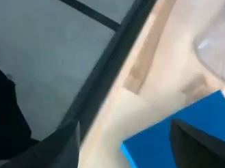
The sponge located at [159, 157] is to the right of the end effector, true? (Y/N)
Y
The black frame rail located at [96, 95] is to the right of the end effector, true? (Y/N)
N
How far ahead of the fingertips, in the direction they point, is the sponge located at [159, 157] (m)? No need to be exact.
About 0.04m
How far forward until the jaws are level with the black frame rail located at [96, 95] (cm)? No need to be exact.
About 7cm
